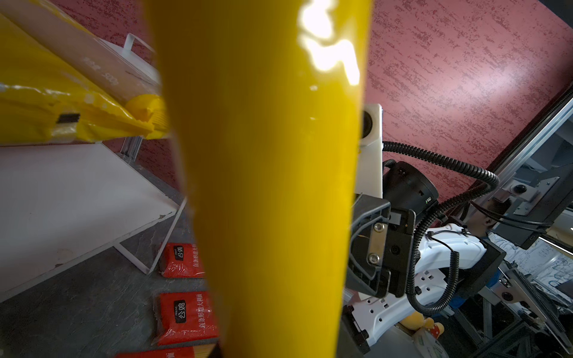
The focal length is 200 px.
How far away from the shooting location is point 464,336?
1.262 m

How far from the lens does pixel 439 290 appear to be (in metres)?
0.352

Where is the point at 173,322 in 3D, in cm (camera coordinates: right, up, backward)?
(-4.7, -5.7, -8.4)

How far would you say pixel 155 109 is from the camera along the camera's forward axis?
5.30 inches

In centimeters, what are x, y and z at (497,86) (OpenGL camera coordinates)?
(58.7, 23.5, -55.2)

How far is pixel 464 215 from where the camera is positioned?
0.590 metres

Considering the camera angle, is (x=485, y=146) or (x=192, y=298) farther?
(x=485, y=146)

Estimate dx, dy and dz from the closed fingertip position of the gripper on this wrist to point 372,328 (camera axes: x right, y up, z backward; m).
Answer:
(0.169, -0.219, -0.290)

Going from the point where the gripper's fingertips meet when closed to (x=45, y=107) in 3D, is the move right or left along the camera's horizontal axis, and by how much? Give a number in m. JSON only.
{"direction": "left", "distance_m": 0.101}

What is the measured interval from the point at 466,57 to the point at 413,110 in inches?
6.80

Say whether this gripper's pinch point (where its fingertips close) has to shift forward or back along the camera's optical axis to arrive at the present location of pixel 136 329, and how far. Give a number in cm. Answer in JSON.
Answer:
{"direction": "back", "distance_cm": 2.7}

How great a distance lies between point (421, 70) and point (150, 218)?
0.728m

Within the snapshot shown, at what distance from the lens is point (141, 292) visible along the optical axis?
377 mm

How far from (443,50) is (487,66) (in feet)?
0.407

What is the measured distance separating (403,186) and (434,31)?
55.6 centimetres

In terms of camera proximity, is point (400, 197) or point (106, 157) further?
point (106, 157)

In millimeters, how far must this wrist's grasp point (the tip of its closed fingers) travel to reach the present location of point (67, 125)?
128

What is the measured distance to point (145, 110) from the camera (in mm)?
129

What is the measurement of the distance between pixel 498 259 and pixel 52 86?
1.816 feet

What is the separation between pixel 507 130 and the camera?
0.577 m

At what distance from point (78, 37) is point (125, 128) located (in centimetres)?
9.5

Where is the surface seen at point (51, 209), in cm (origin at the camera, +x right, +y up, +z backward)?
(-28.1, -3.6, -24.2)

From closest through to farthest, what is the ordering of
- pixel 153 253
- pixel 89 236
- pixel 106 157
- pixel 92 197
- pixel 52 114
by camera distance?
pixel 52 114 → pixel 89 236 → pixel 92 197 → pixel 106 157 → pixel 153 253

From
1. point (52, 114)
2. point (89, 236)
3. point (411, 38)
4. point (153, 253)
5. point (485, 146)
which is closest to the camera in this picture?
point (52, 114)

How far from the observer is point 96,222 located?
0.261 metres

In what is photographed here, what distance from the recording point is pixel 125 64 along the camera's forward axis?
0.519 ft

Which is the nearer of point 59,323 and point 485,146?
point 59,323
